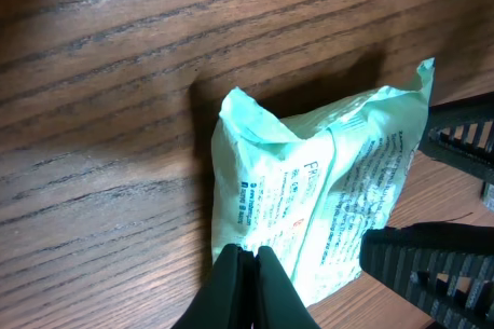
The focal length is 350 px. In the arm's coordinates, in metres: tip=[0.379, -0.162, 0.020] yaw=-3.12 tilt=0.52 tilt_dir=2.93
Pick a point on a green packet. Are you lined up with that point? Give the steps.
Green packet: pixel (312, 167)
Going straight down, the gripper lands at: (218, 223)
Offset right in the image ≈ 0.022 m
Offset up in the image ≈ 0.022 m
Image right, in the arm's axes = (cos(yaw), sin(yaw)) = (cos(-3.12), sin(-3.12)) = (-1.000, -0.022)
Image up, in the arm's axes = (-sin(yaw), cos(yaw)) = (0.022, -1.000)
Move = offset right * image right + offset up * image up = 0.022 * (-1.000, -0.022) + 0.022 * (0.022, -1.000) = (-0.022, -0.022) m
Goal = tip + move = (0.379, -0.162) + (-0.022, -0.022) = (0.357, -0.184) m
Length of the move = sqrt((-0.022)^2 + (-0.022)^2) = 0.031 m
Lined up (within 0.02 m)? 0.031 >= 0.02, so no
